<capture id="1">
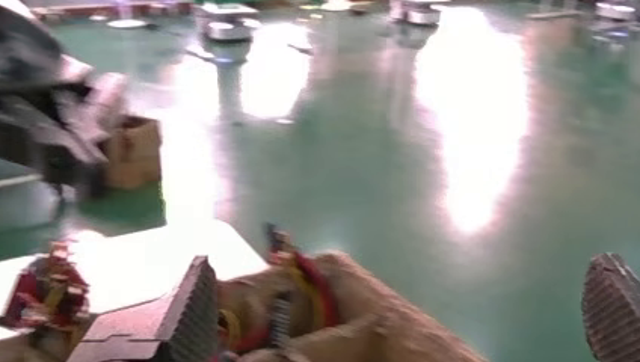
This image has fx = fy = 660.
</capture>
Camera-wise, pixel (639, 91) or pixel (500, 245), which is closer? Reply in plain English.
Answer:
In the depth comparison of pixel (639, 91) and pixel (500, 245), the closer one is pixel (500, 245).
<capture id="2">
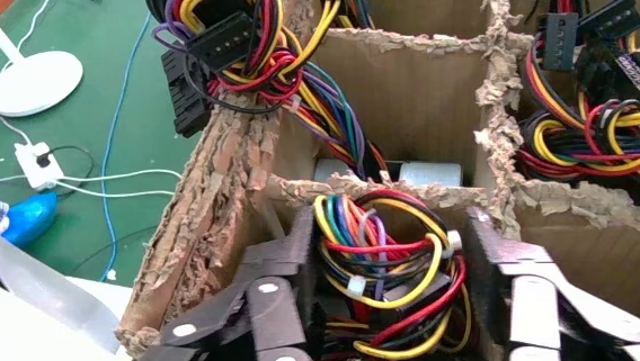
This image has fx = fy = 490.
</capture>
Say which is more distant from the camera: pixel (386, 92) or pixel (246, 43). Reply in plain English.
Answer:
Between pixel (386, 92) and pixel (246, 43), the object deeper in the scene is pixel (386, 92).
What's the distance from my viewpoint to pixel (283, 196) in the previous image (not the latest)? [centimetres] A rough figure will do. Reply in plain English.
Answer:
Along the camera's viewing axis, pixel (283, 196) in the previous image (not the latest) is 335cm out.
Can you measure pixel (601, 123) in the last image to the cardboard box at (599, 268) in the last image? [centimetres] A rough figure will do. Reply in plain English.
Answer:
A string stretched from pixel (601, 123) in the last image to the cardboard box at (599, 268) in the last image would measure 6cm.
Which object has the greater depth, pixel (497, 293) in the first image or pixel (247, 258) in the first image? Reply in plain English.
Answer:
Measured from the camera, the farther of pixel (497, 293) in the first image and pixel (247, 258) in the first image is pixel (497, 293) in the first image.
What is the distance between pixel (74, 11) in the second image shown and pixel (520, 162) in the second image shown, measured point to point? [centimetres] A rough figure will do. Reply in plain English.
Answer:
In the real scene, pixel (74, 11) in the second image shown and pixel (520, 162) in the second image shown are separated by 276cm, point to point.
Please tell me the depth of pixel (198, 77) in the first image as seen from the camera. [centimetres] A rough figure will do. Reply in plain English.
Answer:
Seen from the camera, pixel (198, 77) in the first image lies at a depth of 538cm.
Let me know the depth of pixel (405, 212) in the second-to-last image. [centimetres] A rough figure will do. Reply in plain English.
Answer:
Pixel (405, 212) in the second-to-last image has a depth from the camera of 323cm.
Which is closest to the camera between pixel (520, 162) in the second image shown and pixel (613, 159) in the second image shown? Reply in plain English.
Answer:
Of pixel (520, 162) in the second image shown and pixel (613, 159) in the second image shown, nearest the camera position is pixel (613, 159) in the second image shown.
